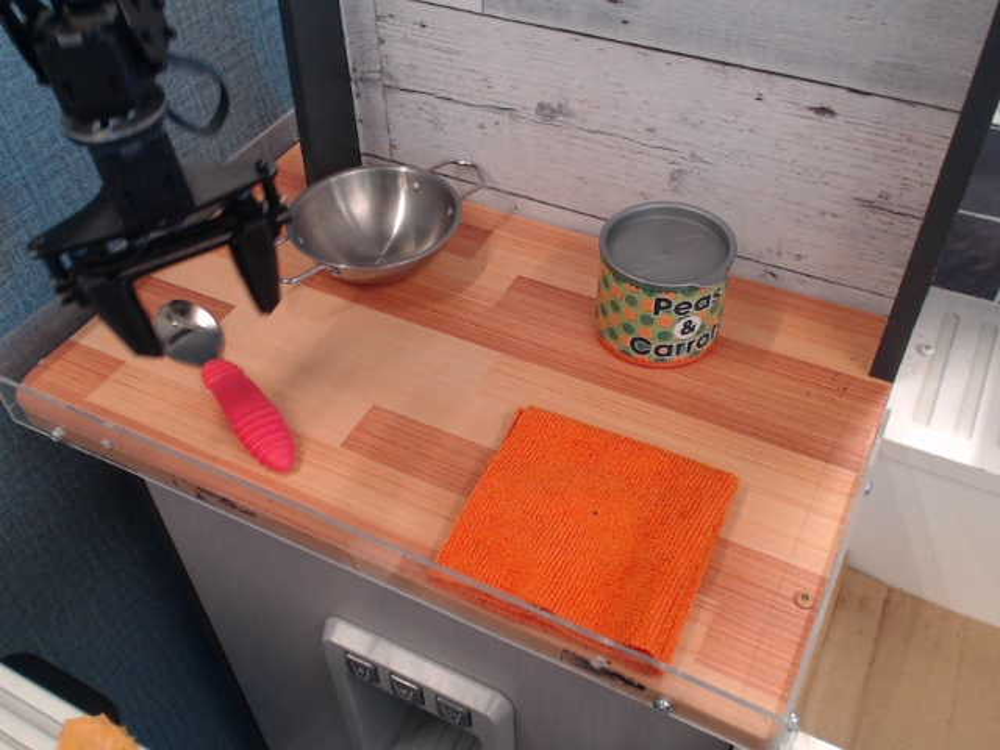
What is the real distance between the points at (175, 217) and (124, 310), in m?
0.047
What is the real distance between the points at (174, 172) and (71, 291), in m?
0.069
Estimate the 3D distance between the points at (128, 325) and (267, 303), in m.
0.061
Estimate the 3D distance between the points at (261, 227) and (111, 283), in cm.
6.5
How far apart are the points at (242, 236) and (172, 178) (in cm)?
3.9
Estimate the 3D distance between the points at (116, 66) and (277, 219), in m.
0.099
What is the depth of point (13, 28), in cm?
32.7
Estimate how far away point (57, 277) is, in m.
0.388
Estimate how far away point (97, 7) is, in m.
0.341
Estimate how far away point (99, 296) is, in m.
0.389
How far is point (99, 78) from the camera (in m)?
0.338
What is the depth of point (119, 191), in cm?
36.8
